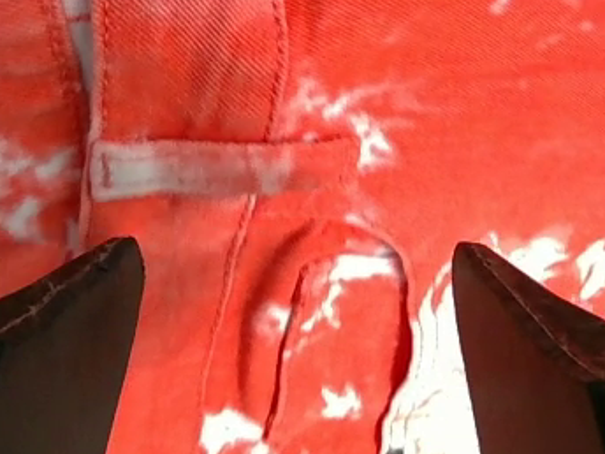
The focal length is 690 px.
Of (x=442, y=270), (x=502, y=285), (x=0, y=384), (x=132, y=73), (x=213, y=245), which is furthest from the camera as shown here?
(x=442, y=270)

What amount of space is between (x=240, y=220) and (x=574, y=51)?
3.87 inches

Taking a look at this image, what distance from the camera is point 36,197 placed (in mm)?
151

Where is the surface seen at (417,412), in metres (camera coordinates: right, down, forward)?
(0.039, 0.062, 0.235)

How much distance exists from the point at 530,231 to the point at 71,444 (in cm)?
14.6

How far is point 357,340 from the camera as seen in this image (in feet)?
0.676

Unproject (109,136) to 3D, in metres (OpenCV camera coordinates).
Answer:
(-0.039, -0.019, 0.142)

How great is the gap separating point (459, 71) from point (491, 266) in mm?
62

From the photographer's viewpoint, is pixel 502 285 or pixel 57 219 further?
pixel 57 219

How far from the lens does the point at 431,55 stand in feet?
0.525

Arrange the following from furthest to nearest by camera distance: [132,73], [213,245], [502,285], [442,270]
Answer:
[442,270], [213,245], [132,73], [502,285]

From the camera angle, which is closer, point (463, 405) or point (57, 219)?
point (57, 219)

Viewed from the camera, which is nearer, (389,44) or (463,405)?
(389,44)

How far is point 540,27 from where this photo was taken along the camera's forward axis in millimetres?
170

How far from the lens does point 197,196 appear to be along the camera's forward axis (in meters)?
0.157

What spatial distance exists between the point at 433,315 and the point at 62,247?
0.111 m

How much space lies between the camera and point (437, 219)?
18.9cm

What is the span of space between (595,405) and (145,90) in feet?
0.335

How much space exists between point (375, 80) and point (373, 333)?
8.2cm

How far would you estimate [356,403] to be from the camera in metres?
0.221

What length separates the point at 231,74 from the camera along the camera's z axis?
144mm

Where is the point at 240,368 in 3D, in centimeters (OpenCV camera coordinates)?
(-1.7, 3.9, 19.4)

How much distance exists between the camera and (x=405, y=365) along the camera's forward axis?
0.220 m
